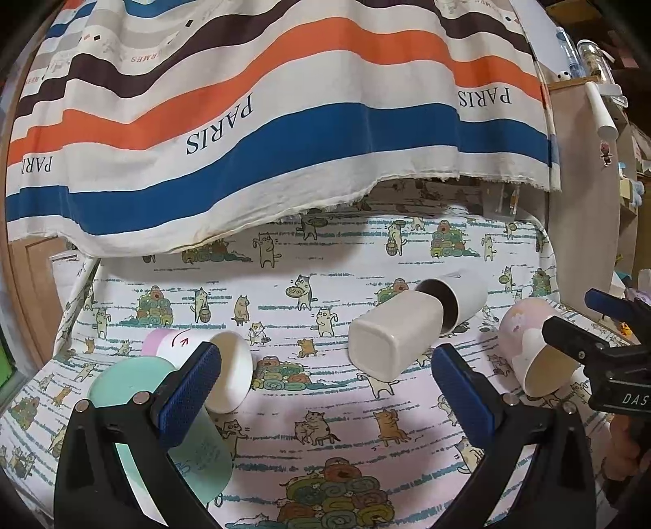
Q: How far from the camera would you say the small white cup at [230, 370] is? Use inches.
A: 9.1 inches.
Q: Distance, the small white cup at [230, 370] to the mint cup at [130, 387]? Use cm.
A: Roughly 13.3 centimetres.
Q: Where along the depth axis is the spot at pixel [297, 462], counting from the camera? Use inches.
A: Close to 5.8 inches.
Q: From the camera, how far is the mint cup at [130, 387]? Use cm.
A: I'd say 10.5 centimetres.
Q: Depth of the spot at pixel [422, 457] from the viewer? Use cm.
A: It's 14.2 centimetres away.
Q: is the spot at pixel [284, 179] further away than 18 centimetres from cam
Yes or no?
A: Yes.
